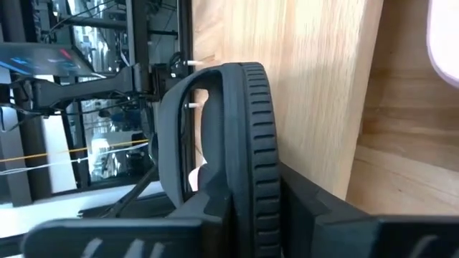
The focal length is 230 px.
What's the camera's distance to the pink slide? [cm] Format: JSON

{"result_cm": 9.8}

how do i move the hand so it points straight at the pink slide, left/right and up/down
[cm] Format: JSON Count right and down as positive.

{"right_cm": 7.9, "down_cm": -5.8}

